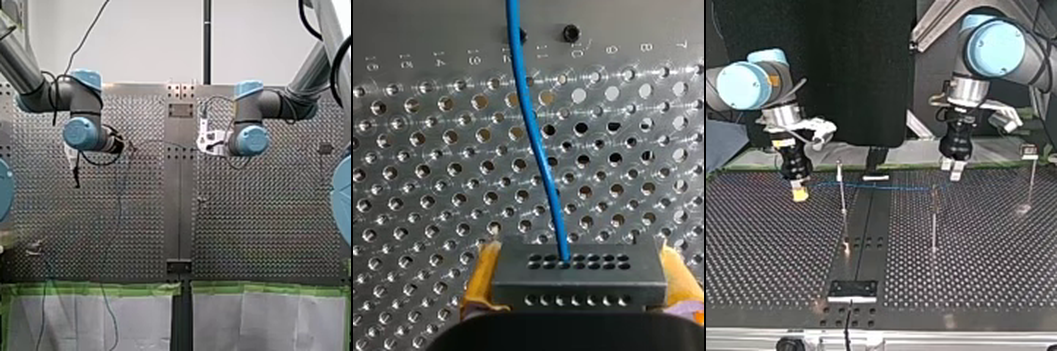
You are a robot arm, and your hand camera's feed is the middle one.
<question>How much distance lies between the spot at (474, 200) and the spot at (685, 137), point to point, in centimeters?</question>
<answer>It comes to 13.7 centimeters.</answer>
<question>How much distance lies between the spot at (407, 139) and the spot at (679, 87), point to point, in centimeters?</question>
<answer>It comes to 16.8 centimeters.</answer>
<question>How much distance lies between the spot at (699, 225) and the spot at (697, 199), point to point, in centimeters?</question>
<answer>It comes to 1.8 centimeters.</answer>
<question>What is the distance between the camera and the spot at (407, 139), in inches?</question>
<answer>Estimated at 11.8 inches.</answer>
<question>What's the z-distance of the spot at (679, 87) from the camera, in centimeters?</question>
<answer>The camera is 27.9 centimeters from the spot at (679, 87).</answer>
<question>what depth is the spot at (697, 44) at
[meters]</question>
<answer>The spot at (697, 44) sits about 0.270 meters away.</answer>
